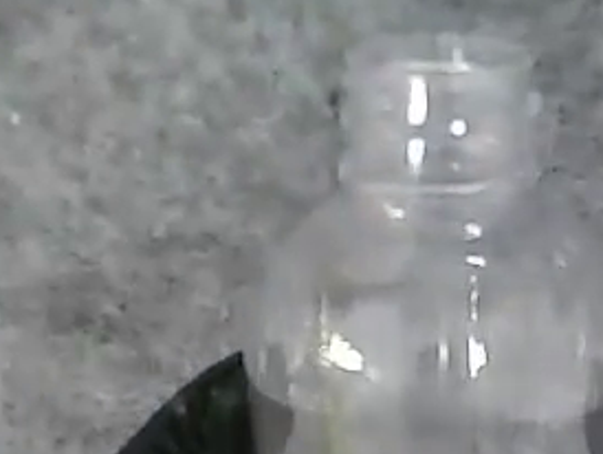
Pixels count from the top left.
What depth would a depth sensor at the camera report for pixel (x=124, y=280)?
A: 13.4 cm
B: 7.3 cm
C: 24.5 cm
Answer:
A
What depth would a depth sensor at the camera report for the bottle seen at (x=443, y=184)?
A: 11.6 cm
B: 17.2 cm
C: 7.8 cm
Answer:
A
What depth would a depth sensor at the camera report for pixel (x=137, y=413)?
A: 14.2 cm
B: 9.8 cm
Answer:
A
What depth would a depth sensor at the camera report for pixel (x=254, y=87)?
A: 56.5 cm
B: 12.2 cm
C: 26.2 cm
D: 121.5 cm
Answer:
B
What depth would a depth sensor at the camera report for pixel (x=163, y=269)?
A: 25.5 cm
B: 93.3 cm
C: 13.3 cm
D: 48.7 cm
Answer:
C
